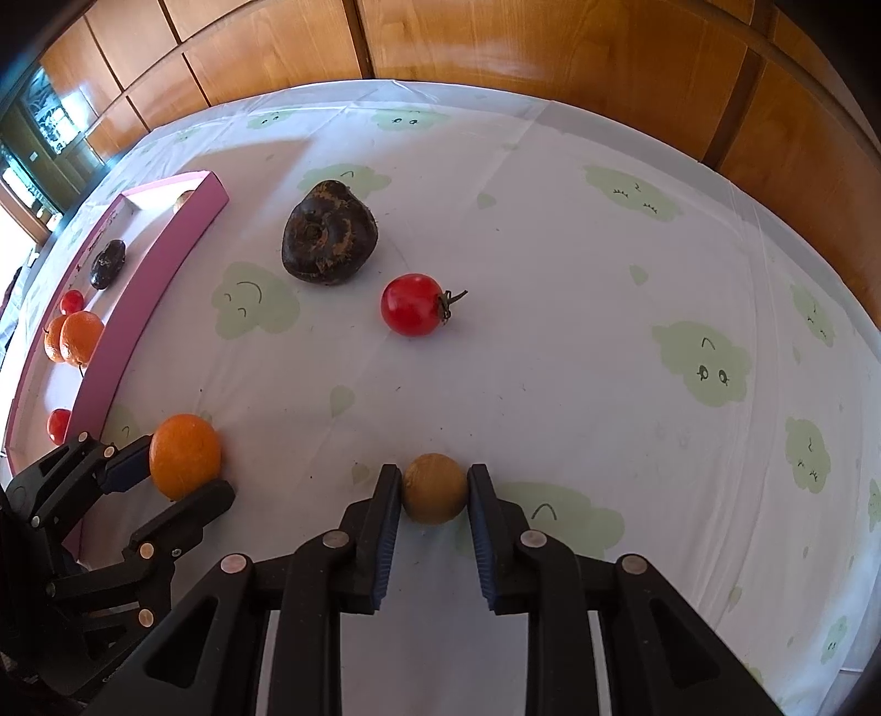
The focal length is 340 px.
**Question:** Determine whether the small red tomato at (414,304) is narrower than 10 millimeters.
(A) No (B) Yes
**Answer:** A

**Question:** In this picture, how far from the camera is the large dark lumpy fruit at (331,234)?
(A) 317 millimeters (B) 134 millimeters (C) 206 millimeters (D) 87 millimeters
**Answer:** B

**Question:** Between the small tan round fruit at (435,486) and the small red tomato at (414,304), which is at greater depth?
(A) the small red tomato (B) the small tan round fruit
**Answer:** A

